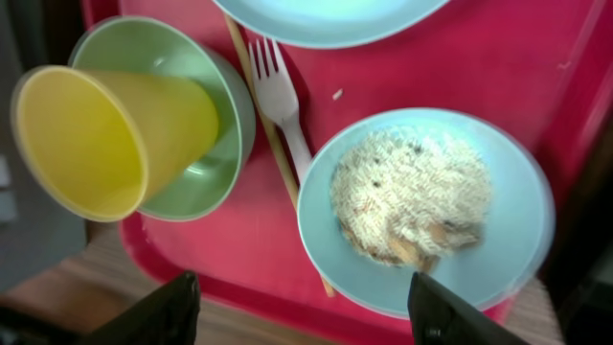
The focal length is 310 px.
[request] Tell me whether the white fork at pixel (x=275, y=92) is left or right of the end effector.
[reply] left
[request] From the fingertips, how far forward (along the gripper axis) is the white fork at pixel (x=275, y=92), in centimetres?
[reply] 12.2
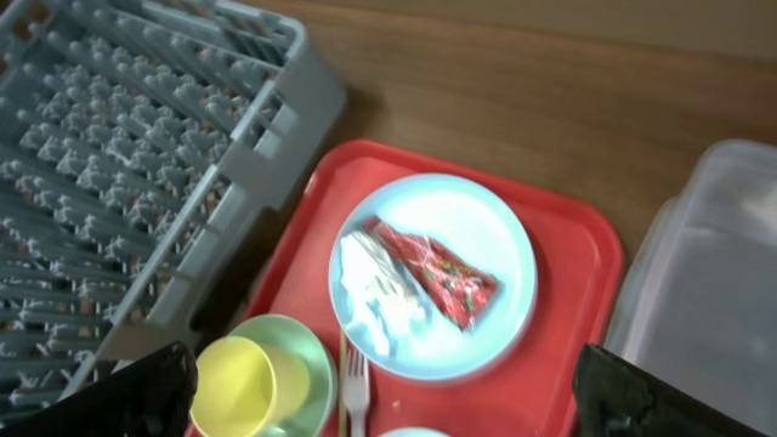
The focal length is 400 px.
[request] Tell me whether the white fork at pixel (x=357, y=372) is left or right of the end effector.
[reply] left
[request] From the fingertips, how far forward (along the gripper axis) is the cup at pixel (x=255, y=376), in centimetres?
[reply] 16.9
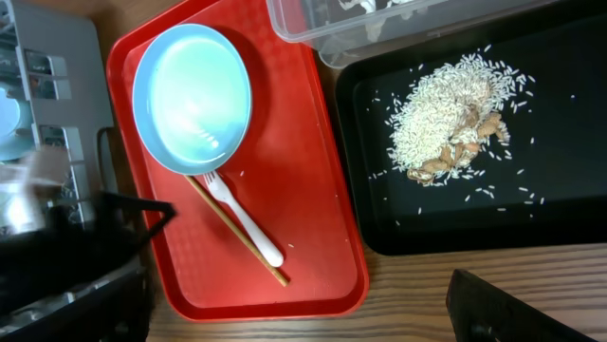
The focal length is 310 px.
[request] Tell me whether the white fork at pixel (x=220, y=191) is left or right of the end effector.
[reply] left
[request] From the fingertips, how far forward (along the gripper axis) is the white fork at pixel (x=220, y=191), in centimetres?
[reply] 27.4
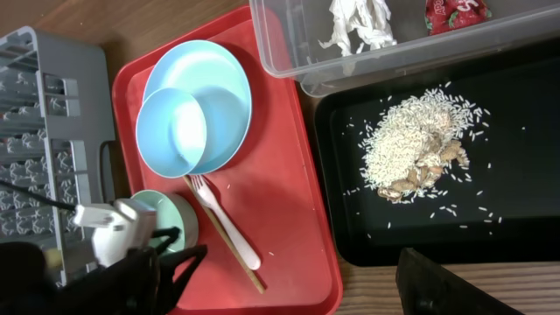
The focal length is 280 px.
[request] Tell me whether the white fork at pixel (x=206, y=198) is left or right of the end effector.
[reply] left
[request] From the fingertips, how far forward (along the gripper axis) is the white fork at pixel (x=206, y=198), in centimetres?
[reply] 26.7
